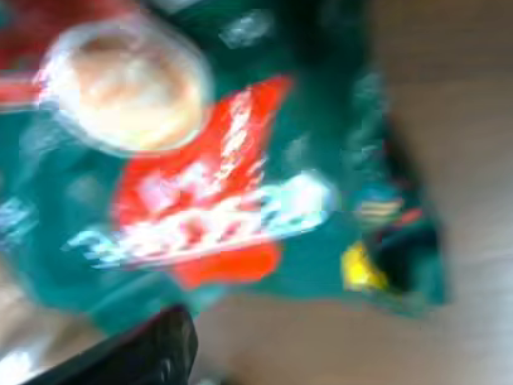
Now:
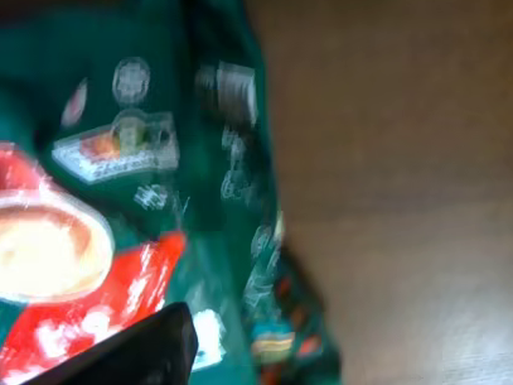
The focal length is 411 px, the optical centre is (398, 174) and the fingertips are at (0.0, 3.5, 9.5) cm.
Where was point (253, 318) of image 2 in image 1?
[353, 181]
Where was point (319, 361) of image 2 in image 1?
[420, 233]
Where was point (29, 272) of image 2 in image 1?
[126, 119]
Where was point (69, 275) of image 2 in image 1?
[164, 124]
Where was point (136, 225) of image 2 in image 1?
[239, 63]
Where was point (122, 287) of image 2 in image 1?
[222, 139]
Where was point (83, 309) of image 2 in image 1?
[184, 164]
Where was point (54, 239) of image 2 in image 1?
[148, 81]
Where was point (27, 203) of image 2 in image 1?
[115, 39]
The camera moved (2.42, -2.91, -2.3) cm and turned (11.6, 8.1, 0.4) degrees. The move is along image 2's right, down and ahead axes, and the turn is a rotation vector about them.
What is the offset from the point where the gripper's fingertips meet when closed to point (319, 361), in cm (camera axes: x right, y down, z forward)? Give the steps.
Same point in image 1: (420, 233)
Lens distortion: small
With the camera's turn undone = (420, 233) rotated by (-11.6, -8.1, -0.4) degrees = (362, 322)
Disparity in x = 362 - 319 = 43 px
Pixels from centre = 362 - 398 = -36 px
Depth = (focal length * move right - pixels from centre * move ahead) / disparity = (411 * 2.42 - (-36) * (-2.3)) / 43 = (994.62 - 82.8) / 43 = 911.82 / 43 = 21.2 cm
Right of the camera = (x - centre x) * depth / focal length = (319 - 398) * 21.2 / 411 = -4.1 cm
Down from the camera = (y - centre y) * depth / focal length = (361 - 174) * 21.2 / 411 = 9.6 cm
From the fingertips = (right, down, depth) - fingertips = (-4.1, 9.6, 21.2) - (0.0, 3.5, 9.5) = (-4.1, 6.1, 11.7) cm
If I closed now, would that point be between the fingertips? no
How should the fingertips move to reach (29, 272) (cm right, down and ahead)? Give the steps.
Same point in image 1: (126, 119)
Lens distortion: small
With the camera's turn undone = (126, 119) rotated by (-11.6, -8.1, -0.4) degrees = (35, 204)
Disparity in y = 204 - 272 = -68 px
Pixels from centre = 204 - 174 = 30 px
Depth = (focal length * move down - pixels from centre * move ahead) / disparity = (411 * (-2.91) - 30 * (-2.3)) / (-68) = (-1196.01 - (-69)) / (-68) = -1127.01 / (-68) = 16.6 cm
Right of the camera ≈ -15.1 cm
Down from the camera ≈ 4.0 cm
From the fingertips = (right, down, depth) - fingertips = (-15.1, 4.0, 16.6) - (0.0, 3.5, 9.5) = (-15.1, 0.5, 7.1) cm
If I closed now, would that point be between the fingertips? no
